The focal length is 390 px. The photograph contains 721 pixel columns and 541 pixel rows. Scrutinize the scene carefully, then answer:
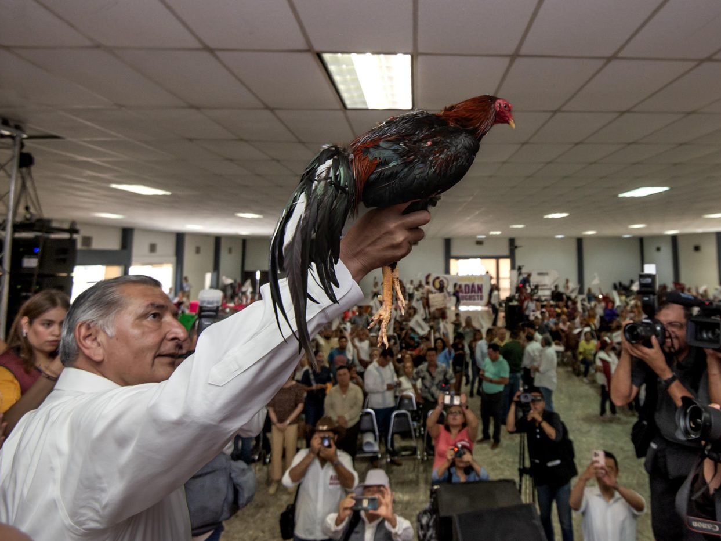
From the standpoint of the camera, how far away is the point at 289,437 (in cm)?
436

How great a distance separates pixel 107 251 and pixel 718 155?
1421cm

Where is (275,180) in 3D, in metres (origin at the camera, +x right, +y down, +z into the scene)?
(-1.30, -1.40, 6.21)

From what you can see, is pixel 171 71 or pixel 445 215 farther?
pixel 445 215

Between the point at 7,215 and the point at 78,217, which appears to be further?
the point at 78,217

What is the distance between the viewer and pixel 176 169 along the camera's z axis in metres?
5.65

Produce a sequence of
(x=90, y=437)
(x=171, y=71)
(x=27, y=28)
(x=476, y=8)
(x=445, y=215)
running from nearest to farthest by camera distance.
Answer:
(x=90, y=437) < (x=476, y=8) < (x=27, y=28) < (x=171, y=71) < (x=445, y=215)

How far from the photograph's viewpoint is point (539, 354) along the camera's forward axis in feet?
18.2

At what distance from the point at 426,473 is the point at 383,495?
6.68ft

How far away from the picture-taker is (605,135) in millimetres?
3790

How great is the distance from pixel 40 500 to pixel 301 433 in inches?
180

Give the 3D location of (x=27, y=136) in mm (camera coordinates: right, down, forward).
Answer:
(-3468, -1400, 4343)

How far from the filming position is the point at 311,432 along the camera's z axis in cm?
371

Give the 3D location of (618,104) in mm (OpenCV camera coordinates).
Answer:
(2087, -1336, 3032)

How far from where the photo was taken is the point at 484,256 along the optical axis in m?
18.7

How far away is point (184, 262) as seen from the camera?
16.8 meters

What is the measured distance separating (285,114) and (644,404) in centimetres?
340

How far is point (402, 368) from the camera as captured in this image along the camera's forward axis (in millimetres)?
5507

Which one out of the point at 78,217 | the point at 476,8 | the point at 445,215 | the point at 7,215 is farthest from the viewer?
the point at 78,217

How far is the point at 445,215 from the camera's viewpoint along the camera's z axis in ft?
32.2

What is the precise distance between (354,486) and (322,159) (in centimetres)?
297

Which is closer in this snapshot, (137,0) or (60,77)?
(137,0)

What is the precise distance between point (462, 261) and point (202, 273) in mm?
11999
